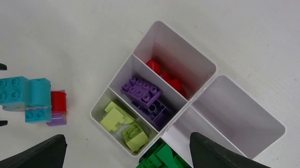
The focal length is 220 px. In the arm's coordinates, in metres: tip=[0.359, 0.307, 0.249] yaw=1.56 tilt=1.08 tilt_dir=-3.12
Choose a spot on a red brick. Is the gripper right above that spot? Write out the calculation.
Red brick: pixel (58, 101)
Going straight down, the gripper lands at: (138, 147)
Error right in the picture ~ -0.122 m
Error up in the picture ~ 0.071 m
Picture right, in the arm's axes = (cos(yaw), sin(yaw)) = (cos(1.56), sin(1.56)) = (0.011, 1.000)
Picture up, in the arm's axes = (-sin(yaw), cos(yaw)) = (-1.000, 0.011)
Move = error right * picture right + error up * picture up = -0.122 * (0.011, 1.000) + 0.071 * (-1.000, 0.011) = (-0.072, -0.121) m
Goal = tip + move = (0.359, 0.307) + (-0.072, -0.121) = (0.287, 0.186) m
Distance to move = sqrt((-0.072)**2 + (-0.121)**2) = 0.141 m
Lined up (within 0.02 m)? 0.141 >= 0.02, so no
